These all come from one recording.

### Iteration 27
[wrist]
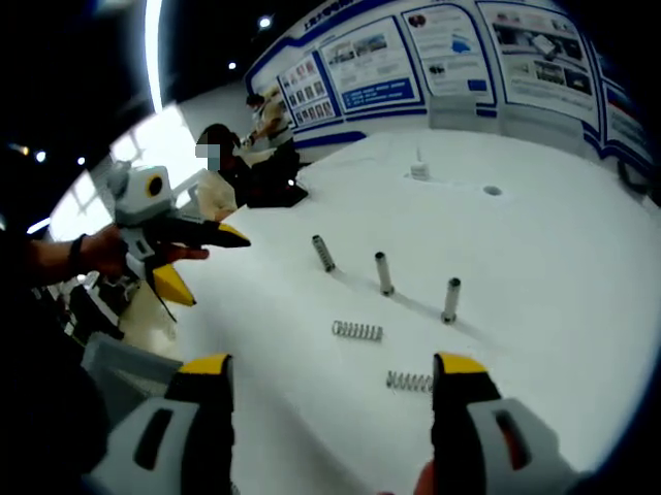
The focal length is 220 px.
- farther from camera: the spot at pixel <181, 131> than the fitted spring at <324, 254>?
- Yes.
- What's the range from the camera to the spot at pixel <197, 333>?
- Estimated at 28.8 centimetres.

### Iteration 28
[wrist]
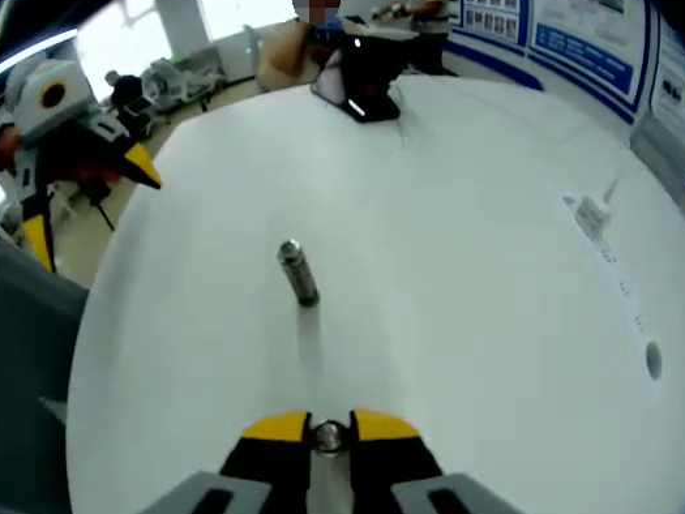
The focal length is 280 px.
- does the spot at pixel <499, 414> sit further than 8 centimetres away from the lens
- Yes.
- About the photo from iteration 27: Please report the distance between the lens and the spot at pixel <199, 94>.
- I'd estimate 275.9 centimetres.
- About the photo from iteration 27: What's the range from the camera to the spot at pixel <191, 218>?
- Its depth is about 23.1 centimetres.
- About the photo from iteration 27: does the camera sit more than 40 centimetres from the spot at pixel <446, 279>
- No.
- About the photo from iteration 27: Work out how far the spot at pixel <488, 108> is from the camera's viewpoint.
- 117.8 centimetres from the camera.
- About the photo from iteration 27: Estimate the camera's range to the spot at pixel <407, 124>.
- 193.2 centimetres, roughly.
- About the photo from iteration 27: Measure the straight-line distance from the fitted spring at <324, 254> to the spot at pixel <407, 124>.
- Looks like 231.3 centimetres.
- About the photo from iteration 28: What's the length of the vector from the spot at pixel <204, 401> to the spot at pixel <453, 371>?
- Around 16.7 centimetres, point to point.
